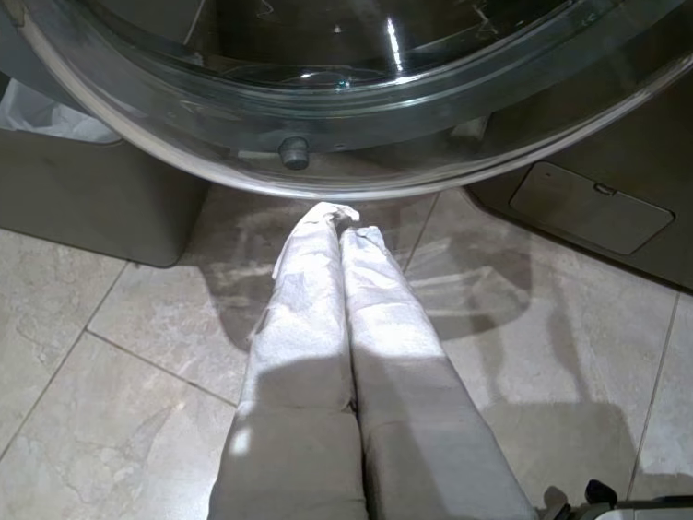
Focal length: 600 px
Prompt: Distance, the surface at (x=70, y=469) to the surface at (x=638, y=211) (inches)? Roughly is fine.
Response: 29 inches

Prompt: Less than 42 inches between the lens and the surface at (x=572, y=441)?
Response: yes

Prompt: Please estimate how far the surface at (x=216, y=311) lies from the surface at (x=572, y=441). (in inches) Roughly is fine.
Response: 18 inches

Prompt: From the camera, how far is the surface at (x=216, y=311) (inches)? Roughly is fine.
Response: 30 inches

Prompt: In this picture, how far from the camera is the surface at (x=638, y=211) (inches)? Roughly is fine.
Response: 29 inches

